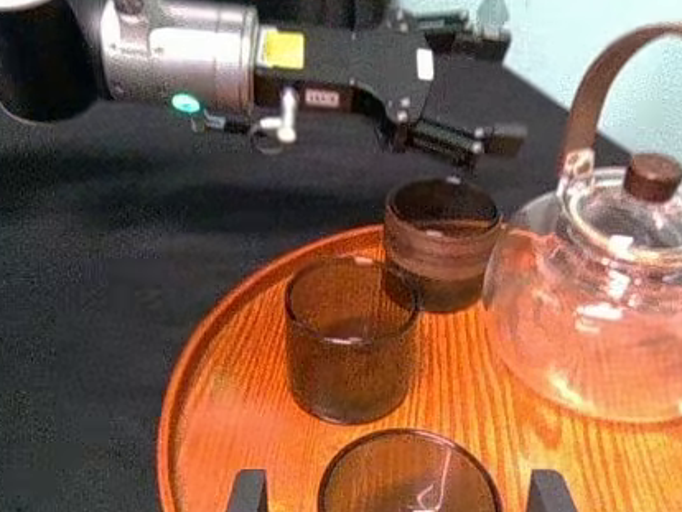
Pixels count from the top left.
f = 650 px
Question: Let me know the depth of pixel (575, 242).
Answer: I'd estimate 324 millimeters.

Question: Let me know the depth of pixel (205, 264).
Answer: I'd estimate 440 millimeters.

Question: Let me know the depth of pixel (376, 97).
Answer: I'd estimate 355 millimeters.

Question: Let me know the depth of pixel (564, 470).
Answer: I'd estimate 303 millimeters.

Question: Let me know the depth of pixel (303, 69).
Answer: I'd estimate 359 millimeters.

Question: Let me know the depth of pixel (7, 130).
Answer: I'd estimate 602 millimeters.

